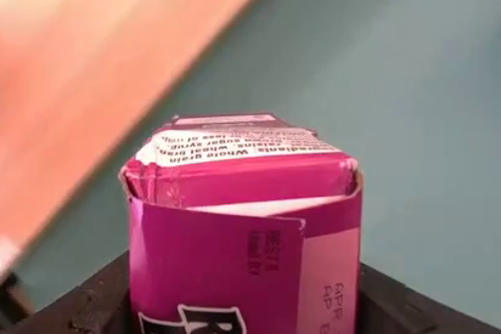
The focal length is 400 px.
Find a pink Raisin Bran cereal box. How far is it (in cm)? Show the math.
Position in the image: (243, 188)
Edges: (130, 256), (358, 256)
Size in the image = 358 - 130 = 228 px
Real size: about 3.9 cm
Distance from the camera = focal length * real size / size in the image = 400 * 3.9 / 228 = 6.8 cm
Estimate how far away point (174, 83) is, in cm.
23.1
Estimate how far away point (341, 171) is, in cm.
6.4
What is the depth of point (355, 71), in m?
0.26
